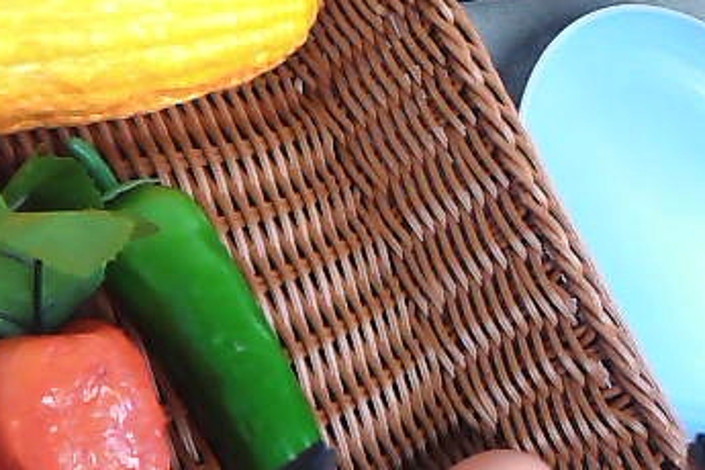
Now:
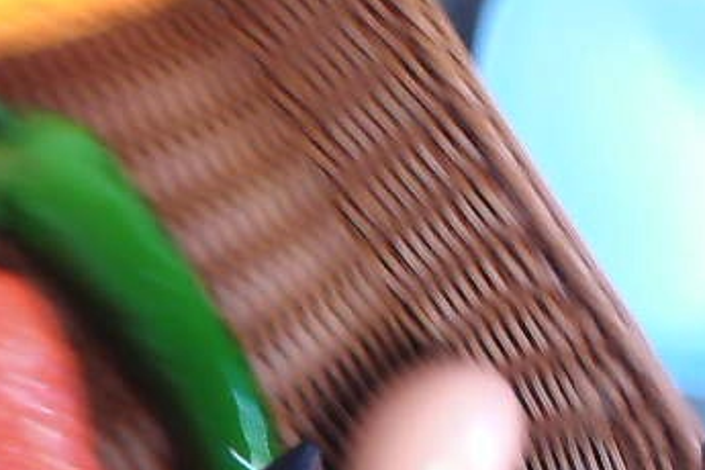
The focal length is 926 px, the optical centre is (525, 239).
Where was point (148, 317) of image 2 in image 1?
[231, 381]
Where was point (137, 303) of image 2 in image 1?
[223, 366]
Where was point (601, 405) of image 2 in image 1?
out of view
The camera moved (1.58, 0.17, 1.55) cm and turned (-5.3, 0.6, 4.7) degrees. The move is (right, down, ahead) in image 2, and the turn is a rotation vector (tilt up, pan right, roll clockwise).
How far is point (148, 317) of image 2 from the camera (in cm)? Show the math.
In image 1: (231, 381)
Lens distortion: small
Without the rotation = (231, 381) rotated by (5.3, -0.6, -4.7) degrees = (233, 318)
Parallax in x = 233 − 148 = 85 px
Pixels from centre = 233 − 525 = -292 px
Depth = (focal length × move right − pixels from centre × move ahead) ÷ parallax = (926 × 1.58 − (-292) × 1.55) ÷ 85 = (1463.08 − (-452.6)) ÷ 85 = 1915.68 ÷ 85 = 22.5 cm
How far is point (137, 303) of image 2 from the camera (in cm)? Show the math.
In image 1: (223, 366)
Lens distortion: small
Without the rotation = (223, 366) rotated by (5.3, -0.6, -4.7) degrees = (223, 304)
Parallax in x = 223 − 137 = 86 px
Pixels from centre = 223 − 525 = -302 px
Depth = (focal length × move right − pixels from centre × move ahead) ÷ parallax = (926 × 1.58 − (-302) × 1.55) ÷ 86 = (1463.08 − (-468.1)) ÷ 86 = 1931.18 ÷ 86 = 22.5 cm
